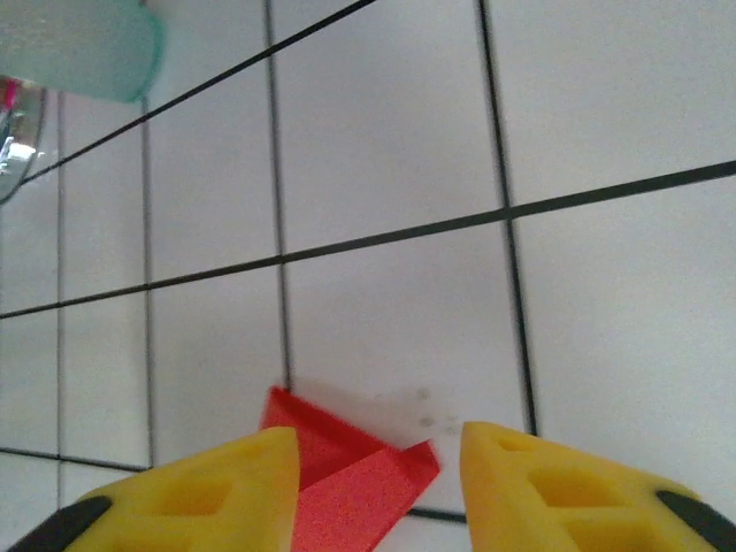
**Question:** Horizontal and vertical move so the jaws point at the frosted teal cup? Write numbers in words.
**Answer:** Fourteen centimetres left, then eight centimetres up

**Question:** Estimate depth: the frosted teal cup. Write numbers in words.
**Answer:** Twenty-three centimetres

